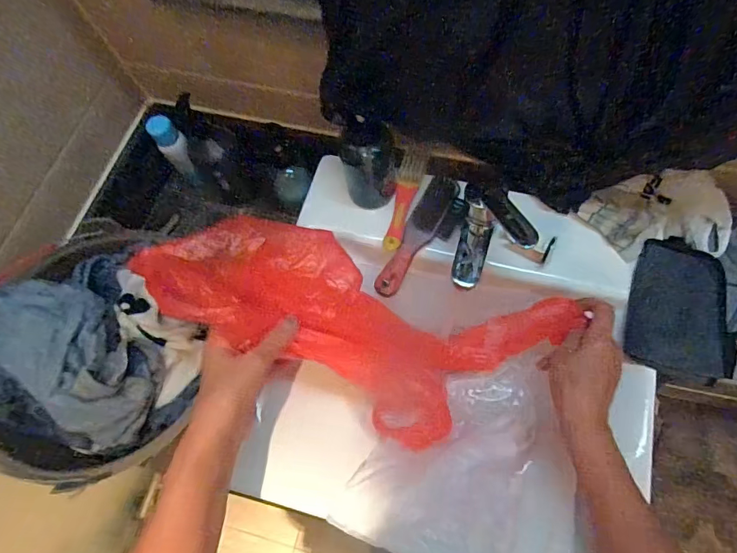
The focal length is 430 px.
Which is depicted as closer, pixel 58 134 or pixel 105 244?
pixel 105 244

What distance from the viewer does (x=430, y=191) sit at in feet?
1.679

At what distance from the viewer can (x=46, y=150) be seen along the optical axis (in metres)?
0.532

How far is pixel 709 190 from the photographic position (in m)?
0.464

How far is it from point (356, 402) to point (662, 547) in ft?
1.015

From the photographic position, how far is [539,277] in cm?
49.6

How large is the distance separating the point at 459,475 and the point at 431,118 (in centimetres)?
39.1

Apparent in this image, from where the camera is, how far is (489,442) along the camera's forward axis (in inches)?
18.47

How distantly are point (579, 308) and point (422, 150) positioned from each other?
0.249 metres

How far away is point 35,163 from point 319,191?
1.049 feet

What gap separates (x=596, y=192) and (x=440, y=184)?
6.95 inches

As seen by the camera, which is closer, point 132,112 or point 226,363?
point 226,363

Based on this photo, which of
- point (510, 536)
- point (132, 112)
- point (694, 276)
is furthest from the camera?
point (132, 112)

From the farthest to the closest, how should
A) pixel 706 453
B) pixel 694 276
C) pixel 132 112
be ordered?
pixel 132 112
pixel 706 453
pixel 694 276

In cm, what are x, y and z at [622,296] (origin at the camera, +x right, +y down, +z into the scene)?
(28.7, 2.3, 47.0)

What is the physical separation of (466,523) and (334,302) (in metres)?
0.256

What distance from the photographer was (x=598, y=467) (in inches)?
14.50

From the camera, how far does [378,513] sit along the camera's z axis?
16.48 inches

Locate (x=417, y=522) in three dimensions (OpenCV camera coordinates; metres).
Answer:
(0.049, 0.240, 0.421)

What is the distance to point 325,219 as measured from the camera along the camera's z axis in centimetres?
56.1

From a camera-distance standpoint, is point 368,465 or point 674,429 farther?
point 674,429

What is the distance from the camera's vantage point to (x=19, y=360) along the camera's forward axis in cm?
39.5

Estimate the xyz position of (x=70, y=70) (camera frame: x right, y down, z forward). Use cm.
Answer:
(-34.4, -23.9, 53.1)
